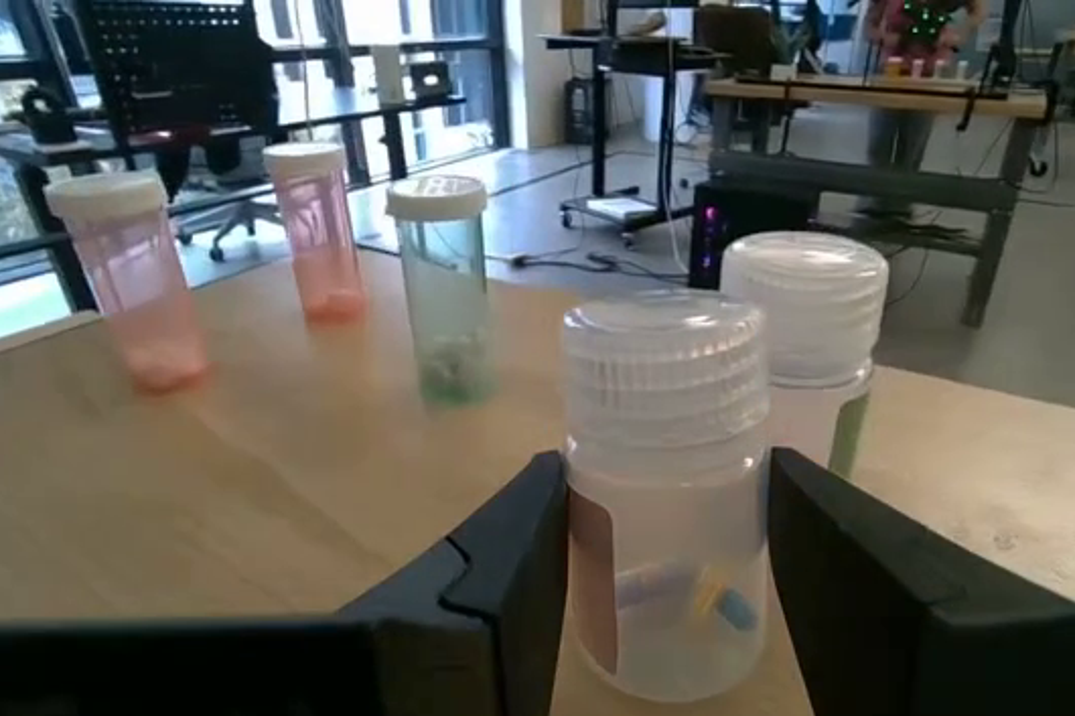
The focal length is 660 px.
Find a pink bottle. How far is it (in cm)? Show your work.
Location: (305, 163)
Endpoints: (302, 143), (328, 321)
Size in the image = √((328 − 302)² + (321 − 143)²) = 180 px
Physical size ≈ 6.3 cm
Depth = focal length × physical size ÷ size in the image = 660 × 6.3 ÷ 180 = 23.1 cm
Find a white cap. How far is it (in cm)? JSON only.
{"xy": [810, 274], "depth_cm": 12.6}
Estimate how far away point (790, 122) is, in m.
2.882
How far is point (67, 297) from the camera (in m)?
2.097
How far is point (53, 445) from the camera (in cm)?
17.3
